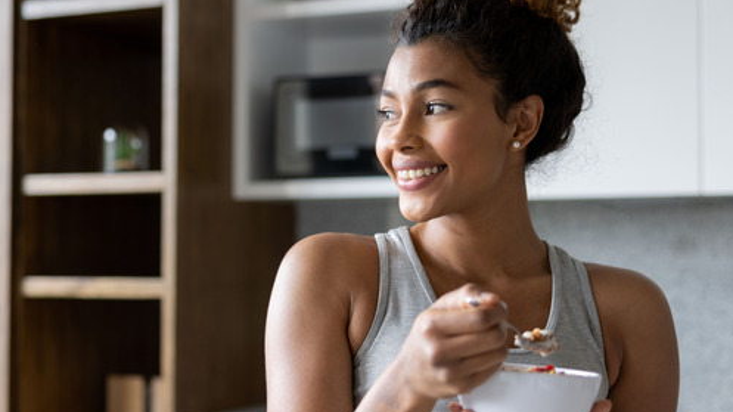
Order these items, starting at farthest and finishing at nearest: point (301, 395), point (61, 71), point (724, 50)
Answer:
point (61, 71) > point (724, 50) > point (301, 395)

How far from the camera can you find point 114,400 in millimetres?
2457

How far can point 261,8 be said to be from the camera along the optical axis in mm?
2358

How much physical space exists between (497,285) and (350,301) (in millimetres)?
175

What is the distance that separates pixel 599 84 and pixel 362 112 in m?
0.48

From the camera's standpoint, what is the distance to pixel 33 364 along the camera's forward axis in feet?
7.64

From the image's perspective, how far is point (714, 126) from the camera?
1.99 metres

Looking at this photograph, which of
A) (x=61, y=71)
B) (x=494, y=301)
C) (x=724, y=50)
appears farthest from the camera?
(x=61, y=71)

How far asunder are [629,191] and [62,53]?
1232mm

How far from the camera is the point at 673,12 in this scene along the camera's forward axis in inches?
79.6

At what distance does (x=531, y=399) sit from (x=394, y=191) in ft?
4.17

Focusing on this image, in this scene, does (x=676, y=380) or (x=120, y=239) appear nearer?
(x=676, y=380)

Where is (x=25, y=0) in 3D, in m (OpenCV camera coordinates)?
(-0.71, -0.42, 2.34)

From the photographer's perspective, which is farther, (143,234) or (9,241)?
(143,234)

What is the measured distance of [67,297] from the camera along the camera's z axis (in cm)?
241

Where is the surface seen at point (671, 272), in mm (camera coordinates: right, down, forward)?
(623, 136, 2320)

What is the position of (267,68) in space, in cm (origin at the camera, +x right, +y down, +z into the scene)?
(-21, -29, 241)

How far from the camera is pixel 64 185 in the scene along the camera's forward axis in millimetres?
2275

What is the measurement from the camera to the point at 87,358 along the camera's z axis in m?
2.49

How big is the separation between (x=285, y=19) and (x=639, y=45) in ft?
2.45

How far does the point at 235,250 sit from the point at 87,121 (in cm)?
46

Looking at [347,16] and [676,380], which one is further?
[347,16]

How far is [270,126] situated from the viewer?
2.40 m
